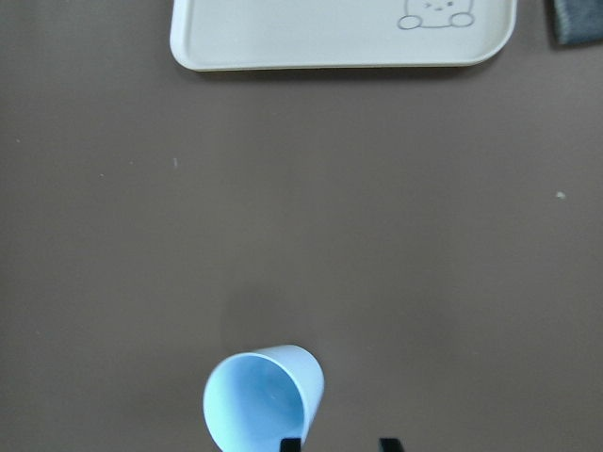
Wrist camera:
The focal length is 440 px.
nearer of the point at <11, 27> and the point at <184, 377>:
The point at <184, 377>
